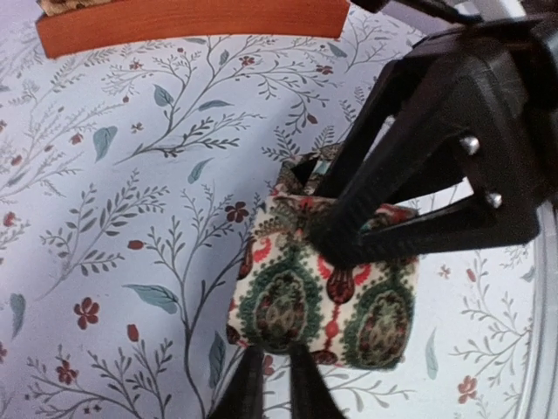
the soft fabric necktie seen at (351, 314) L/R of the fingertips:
right
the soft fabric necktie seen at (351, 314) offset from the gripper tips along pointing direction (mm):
10
